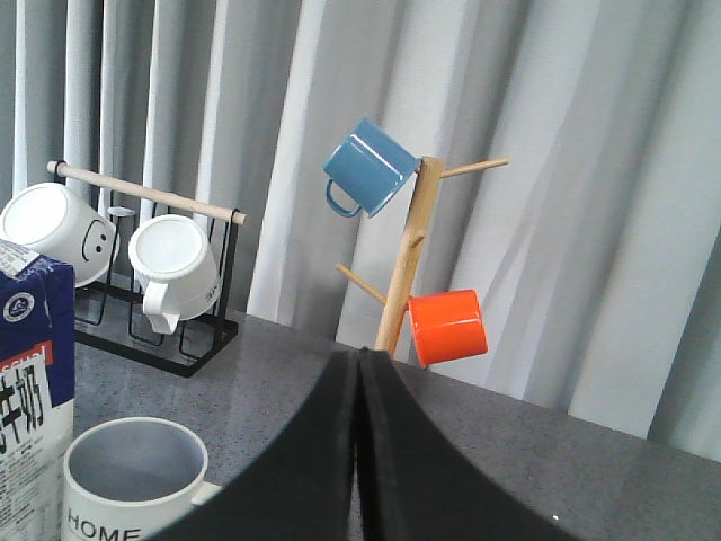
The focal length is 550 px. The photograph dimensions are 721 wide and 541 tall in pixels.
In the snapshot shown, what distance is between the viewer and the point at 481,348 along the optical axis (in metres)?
0.557

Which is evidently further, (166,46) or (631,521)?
(166,46)

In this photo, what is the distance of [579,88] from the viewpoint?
0.600m

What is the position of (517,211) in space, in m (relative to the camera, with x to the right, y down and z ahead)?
(0.188, -0.054, 0.649)

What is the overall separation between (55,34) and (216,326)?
48.4cm

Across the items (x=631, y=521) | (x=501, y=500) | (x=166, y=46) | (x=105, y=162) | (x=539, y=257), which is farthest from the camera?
(x=105, y=162)

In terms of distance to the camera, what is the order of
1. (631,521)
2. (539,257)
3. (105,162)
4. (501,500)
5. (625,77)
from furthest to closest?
(105,162) > (539,257) > (625,77) > (631,521) > (501,500)

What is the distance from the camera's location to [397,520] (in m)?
0.059

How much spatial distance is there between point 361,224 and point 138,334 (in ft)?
1.009

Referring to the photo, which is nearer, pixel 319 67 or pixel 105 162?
pixel 319 67

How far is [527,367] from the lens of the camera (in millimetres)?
705

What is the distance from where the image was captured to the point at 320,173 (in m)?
0.727

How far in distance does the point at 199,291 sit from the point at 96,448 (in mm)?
242

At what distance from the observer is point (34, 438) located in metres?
0.337

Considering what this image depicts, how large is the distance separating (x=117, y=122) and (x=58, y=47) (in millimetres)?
144

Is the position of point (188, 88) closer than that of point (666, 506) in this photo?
No

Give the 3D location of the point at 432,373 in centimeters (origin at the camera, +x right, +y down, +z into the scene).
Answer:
(10.0, 15.3, 73.4)

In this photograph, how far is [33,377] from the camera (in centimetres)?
33.2

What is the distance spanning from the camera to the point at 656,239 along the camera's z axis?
623 mm

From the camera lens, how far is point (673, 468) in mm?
640

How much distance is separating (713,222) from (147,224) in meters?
0.594

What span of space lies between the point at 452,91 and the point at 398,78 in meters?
0.070

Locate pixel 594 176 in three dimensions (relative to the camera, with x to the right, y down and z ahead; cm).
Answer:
(26.9, -9.2, 63.2)
